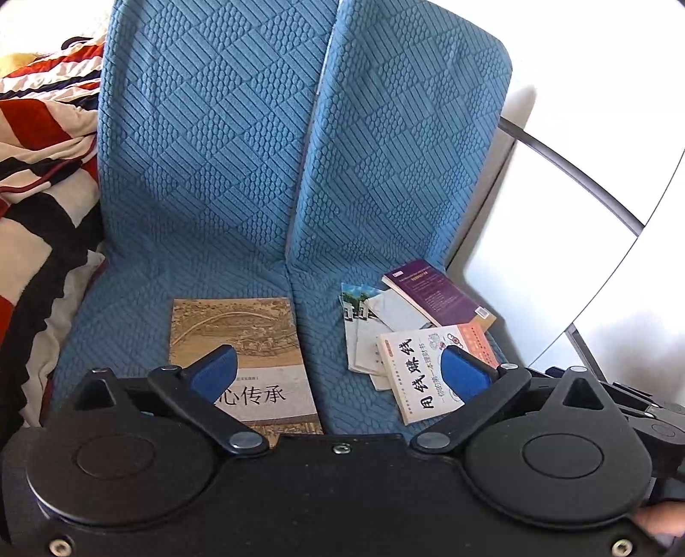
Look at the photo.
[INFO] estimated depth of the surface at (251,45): 36.2 centimeters
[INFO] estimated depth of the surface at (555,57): 44.5 centimeters
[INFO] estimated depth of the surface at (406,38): 39.1 centimeters
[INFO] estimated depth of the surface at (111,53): 29.2 centimeters
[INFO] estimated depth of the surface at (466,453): 5.4 centimeters
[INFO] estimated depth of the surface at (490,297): 68.9 centimeters
